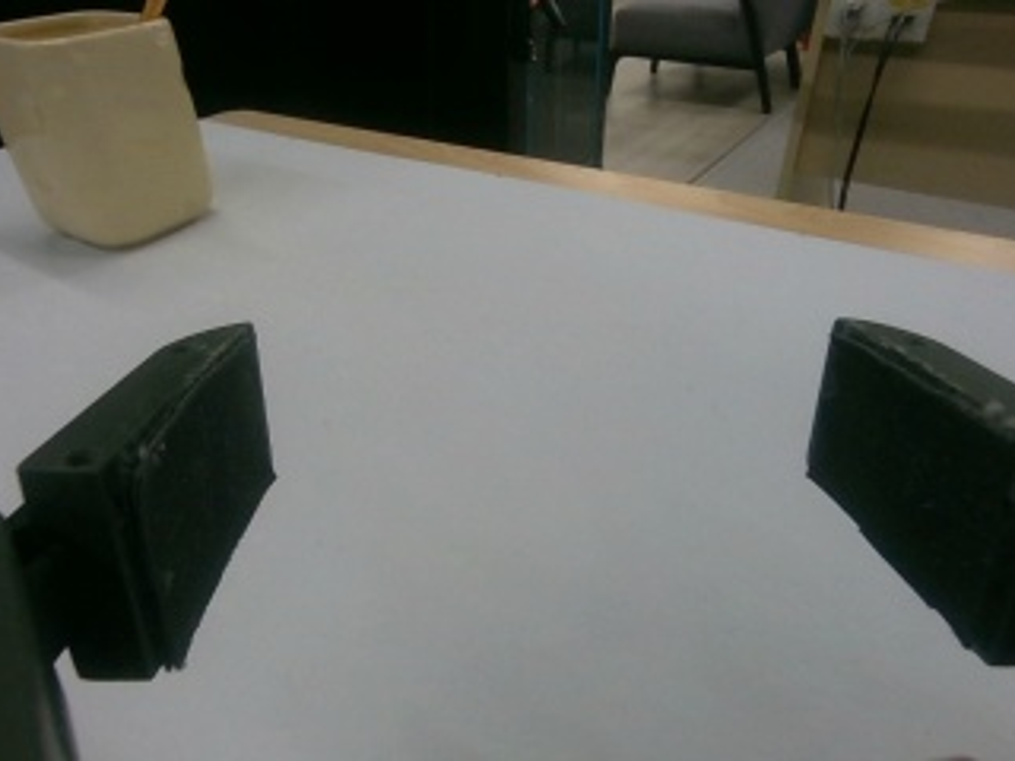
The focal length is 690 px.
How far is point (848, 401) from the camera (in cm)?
9.6
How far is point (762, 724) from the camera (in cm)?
16.1
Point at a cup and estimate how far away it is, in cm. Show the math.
Location: (77, 71)
Endpoints: (8, 149), (188, 99)
Span in the image = sqrt((188 - 8)^2 + (149 - 99)^2) = 187 px
Real span: about 10.0 cm
Distance from the camera = focal length * real span / span in the image = 690 * 10.0 / 187 = 36.9 cm
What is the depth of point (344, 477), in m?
0.237
